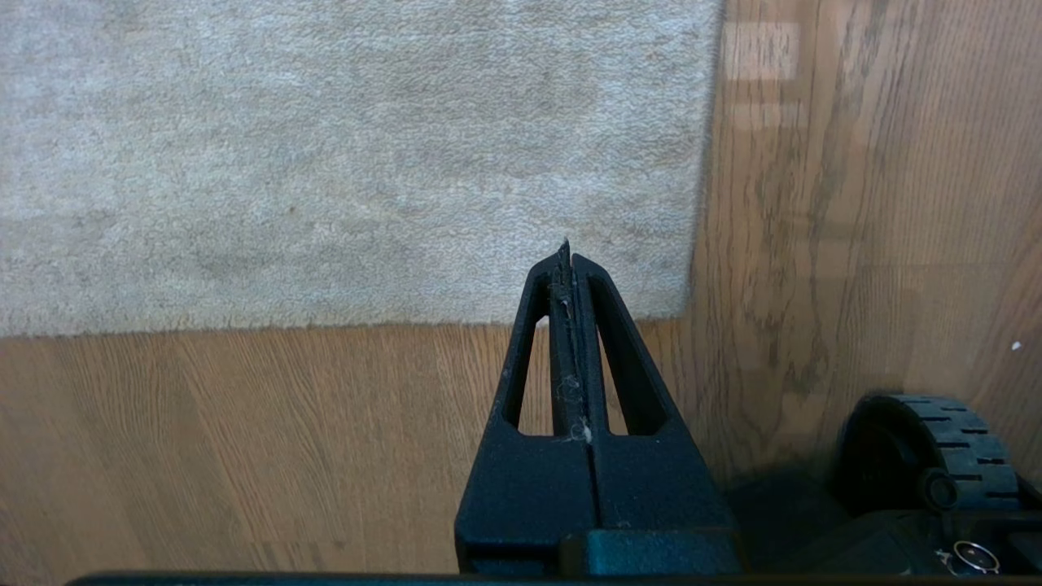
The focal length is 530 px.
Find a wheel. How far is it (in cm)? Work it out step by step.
Location: (924, 458)
Endpoints: (839, 456), (1006, 449)
Span in pixels = sqrt((1006 - 839)^2 + (456 - 449)^2) = 167 px
True span: about 14.2 cm
Depth = focal length * true span / span in pixels = 530 * 14.2 / 167 = 45.1 cm
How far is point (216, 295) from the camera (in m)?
0.49
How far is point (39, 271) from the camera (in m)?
0.49
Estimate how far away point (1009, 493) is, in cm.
39.7
